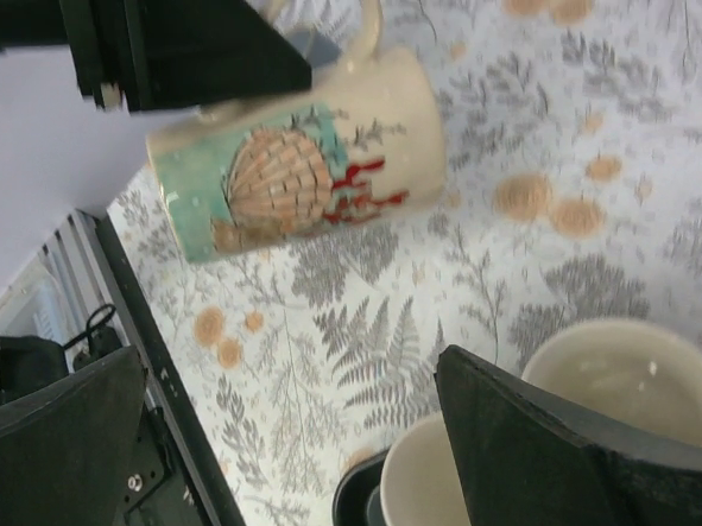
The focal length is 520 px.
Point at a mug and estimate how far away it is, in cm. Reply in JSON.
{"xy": [282, 169], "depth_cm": 24.0}
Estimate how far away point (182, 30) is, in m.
0.21
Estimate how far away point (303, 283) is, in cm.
46.4
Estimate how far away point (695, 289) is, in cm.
30.6
